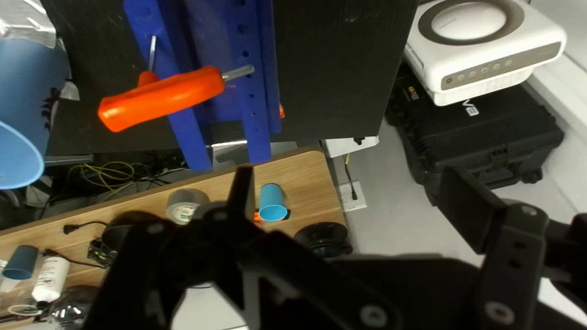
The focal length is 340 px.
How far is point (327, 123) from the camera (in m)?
0.455
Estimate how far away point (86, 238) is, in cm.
102.7
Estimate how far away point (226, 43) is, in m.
0.349
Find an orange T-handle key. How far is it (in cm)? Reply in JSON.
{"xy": [161, 97], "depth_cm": 19.3}
